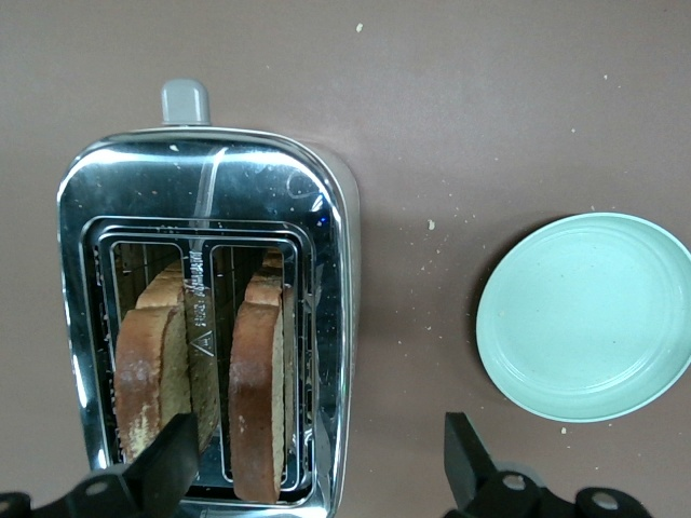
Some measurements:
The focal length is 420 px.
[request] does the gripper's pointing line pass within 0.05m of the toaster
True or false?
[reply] False.
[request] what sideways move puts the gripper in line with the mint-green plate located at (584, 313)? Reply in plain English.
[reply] For the mint-green plate: 0.228m to the right.
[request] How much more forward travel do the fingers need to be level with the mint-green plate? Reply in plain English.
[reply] 0.222m from the fingertips.
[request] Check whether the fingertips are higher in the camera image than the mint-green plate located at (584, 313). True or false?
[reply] False.
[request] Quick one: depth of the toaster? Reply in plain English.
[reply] I'd estimate 0.199m.
